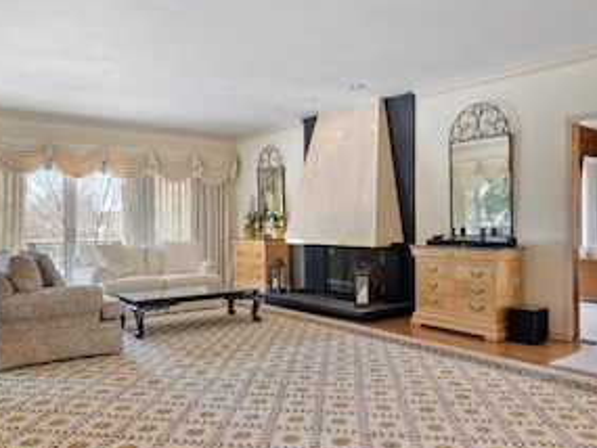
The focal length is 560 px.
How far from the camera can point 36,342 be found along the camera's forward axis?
465 cm

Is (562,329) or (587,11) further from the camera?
(562,329)

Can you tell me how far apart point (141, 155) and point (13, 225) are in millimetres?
2004

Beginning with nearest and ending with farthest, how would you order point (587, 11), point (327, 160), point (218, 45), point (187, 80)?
point (587, 11)
point (218, 45)
point (187, 80)
point (327, 160)

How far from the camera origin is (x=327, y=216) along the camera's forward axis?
24.6 feet

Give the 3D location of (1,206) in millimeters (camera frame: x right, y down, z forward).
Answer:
(-3938, -242, 7812)

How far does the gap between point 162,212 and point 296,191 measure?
2.33 meters

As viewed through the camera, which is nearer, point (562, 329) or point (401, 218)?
point (562, 329)

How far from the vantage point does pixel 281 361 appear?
461cm

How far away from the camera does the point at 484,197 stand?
591 cm

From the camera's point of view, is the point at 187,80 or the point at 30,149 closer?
the point at 187,80

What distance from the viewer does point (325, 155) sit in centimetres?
770

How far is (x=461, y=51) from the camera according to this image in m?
5.04

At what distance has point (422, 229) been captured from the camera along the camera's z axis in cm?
669

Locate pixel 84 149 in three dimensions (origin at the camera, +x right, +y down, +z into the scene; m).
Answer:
(-3.03, -1.07, 8.31)

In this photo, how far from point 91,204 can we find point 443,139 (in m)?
5.28

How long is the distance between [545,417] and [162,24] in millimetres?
3872

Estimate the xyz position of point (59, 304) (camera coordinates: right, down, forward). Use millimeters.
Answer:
(-1909, 650, 4694)

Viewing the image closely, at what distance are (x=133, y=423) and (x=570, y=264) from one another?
4.07 metres

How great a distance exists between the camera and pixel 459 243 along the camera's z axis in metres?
5.90

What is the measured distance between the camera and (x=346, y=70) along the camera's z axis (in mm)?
5709

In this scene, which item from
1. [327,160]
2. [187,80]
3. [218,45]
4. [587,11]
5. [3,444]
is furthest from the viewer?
[327,160]

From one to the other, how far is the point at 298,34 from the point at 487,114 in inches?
94.8
